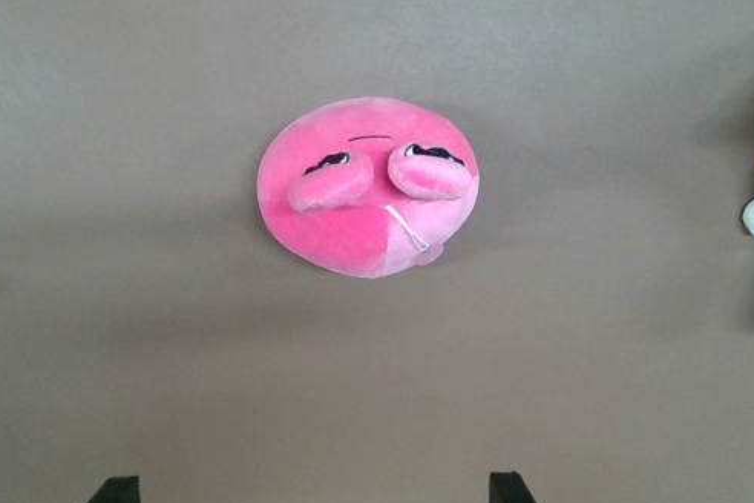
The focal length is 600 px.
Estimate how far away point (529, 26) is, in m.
0.547
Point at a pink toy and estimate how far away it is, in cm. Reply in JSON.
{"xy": [370, 181], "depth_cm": 40.2}
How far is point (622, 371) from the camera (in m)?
0.634
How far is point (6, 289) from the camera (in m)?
0.621
